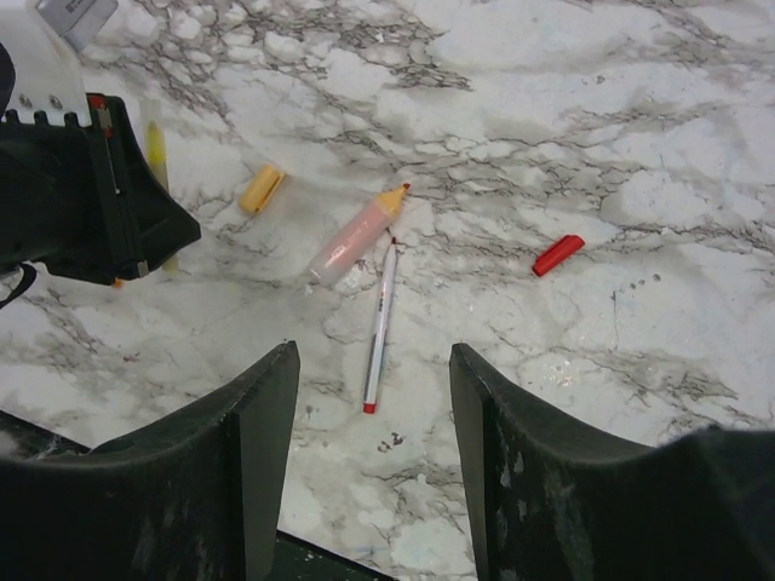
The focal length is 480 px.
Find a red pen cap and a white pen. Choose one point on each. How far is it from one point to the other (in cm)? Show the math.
Red pen cap: at (557, 254), depth ≈ 35.5 cm
White pen: at (382, 328), depth ≈ 36.2 cm
Offset across the image ≈ 14.3 cm
Depth offset = 36.2 − 35.5 = 0.7 cm
Straight-line distance = √(offset across the image² + depth offset²) = √(14.3² + 0.7²) = 14.3 cm
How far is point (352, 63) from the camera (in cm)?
40.0
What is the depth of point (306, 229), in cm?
38.2
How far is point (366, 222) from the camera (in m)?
0.365
